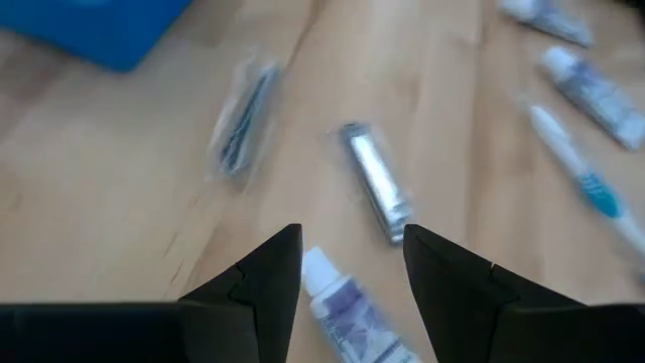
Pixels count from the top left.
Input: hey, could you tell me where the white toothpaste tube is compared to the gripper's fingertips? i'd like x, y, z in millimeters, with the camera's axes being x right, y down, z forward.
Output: (0, 40, 31)
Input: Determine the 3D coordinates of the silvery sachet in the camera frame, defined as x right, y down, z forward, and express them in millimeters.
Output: (28, 0, 184)
